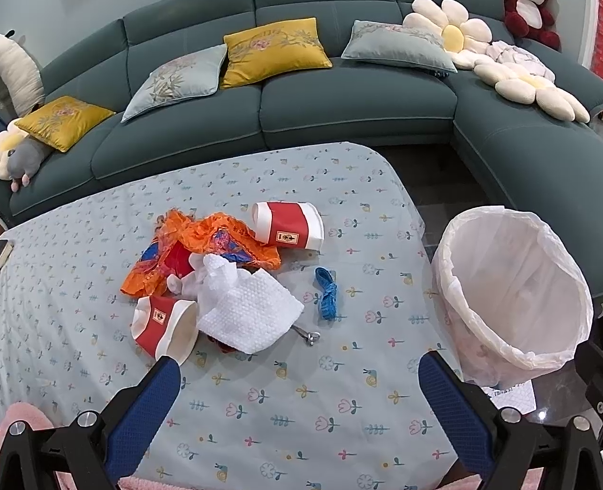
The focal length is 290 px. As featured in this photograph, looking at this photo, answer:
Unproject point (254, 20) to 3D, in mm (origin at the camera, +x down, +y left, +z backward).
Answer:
(-1099, 222, -1112)

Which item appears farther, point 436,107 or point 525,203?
point 436,107

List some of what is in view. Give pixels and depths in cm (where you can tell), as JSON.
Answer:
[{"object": "blue string", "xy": [327, 293]}, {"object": "red paper cup", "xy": [162, 324], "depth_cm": 31.4}, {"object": "white tissue", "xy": [248, 307], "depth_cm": 28.2}, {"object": "orange wrapper", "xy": [201, 245], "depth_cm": 32.8}]

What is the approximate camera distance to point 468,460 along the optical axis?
6.0cm

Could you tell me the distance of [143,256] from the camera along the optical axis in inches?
16.22

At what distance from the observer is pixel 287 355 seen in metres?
0.31

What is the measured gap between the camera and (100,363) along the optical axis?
0.32 m

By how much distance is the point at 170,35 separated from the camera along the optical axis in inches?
43.74

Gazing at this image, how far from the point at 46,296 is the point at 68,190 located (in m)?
0.80

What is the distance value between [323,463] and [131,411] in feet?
0.79

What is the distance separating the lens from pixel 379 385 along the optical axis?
10.86 inches

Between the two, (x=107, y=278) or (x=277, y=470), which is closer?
(x=277, y=470)

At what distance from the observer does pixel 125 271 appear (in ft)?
1.39

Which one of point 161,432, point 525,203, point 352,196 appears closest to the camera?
point 161,432

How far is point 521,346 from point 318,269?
0.40 metres

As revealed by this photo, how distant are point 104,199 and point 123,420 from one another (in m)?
0.68

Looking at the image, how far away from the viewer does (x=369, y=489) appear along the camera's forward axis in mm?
205

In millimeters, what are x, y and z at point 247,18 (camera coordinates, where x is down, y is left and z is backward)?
(-1119, 253, -1112)
